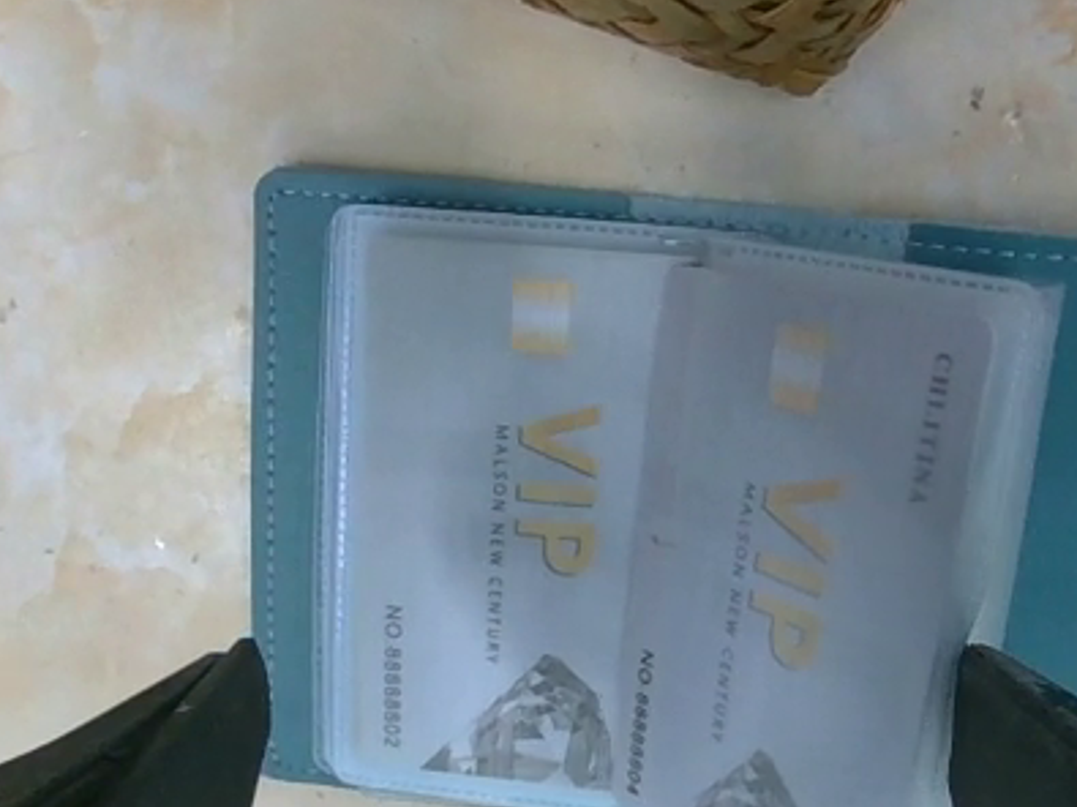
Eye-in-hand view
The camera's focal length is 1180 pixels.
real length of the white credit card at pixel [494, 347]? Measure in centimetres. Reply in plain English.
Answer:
The longest visible dimension of the white credit card at pixel [494, 347] is 8.6 centimetres.
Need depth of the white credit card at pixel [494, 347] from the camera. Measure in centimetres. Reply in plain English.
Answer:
The estimated depth of the white credit card at pixel [494, 347] from the camera is 16.8 centimetres.
